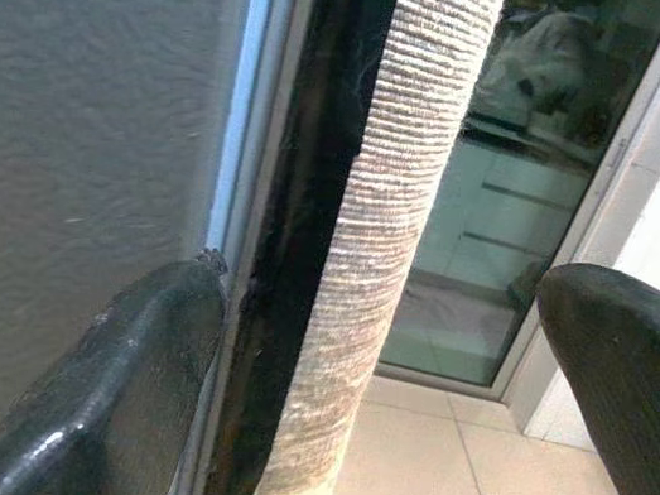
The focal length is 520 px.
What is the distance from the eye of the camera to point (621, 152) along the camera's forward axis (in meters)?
1.129

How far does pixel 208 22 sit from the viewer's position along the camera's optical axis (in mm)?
91

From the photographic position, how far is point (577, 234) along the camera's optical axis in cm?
122.5

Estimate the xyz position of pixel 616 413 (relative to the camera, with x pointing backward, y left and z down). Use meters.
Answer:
(-0.076, -0.043, 0.025)

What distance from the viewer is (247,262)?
0.093 metres

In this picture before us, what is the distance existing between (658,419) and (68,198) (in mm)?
103

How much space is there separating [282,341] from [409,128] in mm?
48

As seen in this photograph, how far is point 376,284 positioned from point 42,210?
0.235 feet

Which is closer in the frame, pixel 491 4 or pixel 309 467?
pixel 491 4

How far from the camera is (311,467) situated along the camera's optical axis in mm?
133

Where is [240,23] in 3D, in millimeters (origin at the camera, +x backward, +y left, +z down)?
(-95, 16, -41)

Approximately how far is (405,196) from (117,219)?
0.056m

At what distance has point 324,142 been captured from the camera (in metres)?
0.086

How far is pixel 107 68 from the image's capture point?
3.56 inches

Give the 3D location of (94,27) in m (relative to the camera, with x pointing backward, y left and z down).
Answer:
(-0.092, 0.042, -0.040)

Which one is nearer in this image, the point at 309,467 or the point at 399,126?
the point at 399,126

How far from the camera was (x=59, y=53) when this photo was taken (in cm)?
9.5

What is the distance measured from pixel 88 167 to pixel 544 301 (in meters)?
0.090

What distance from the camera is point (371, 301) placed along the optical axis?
0.112 m
